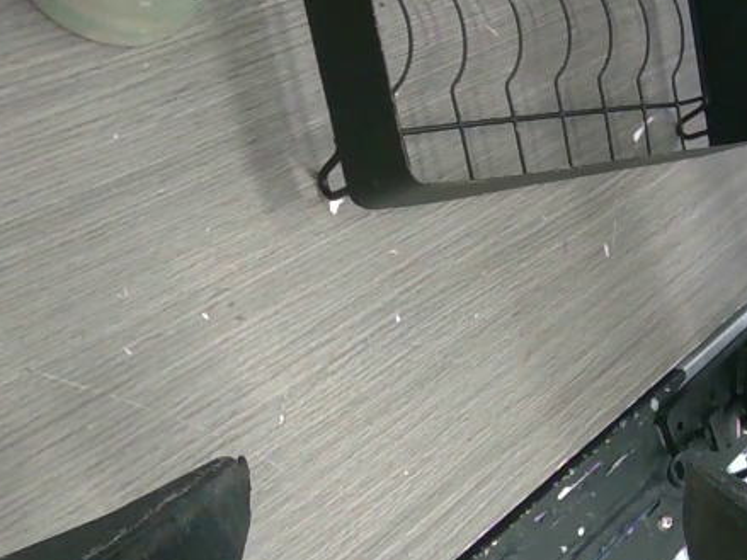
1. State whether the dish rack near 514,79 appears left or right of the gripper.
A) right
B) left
A) right
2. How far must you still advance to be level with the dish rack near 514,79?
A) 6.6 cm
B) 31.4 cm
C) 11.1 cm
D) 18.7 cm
B) 31.4 cm
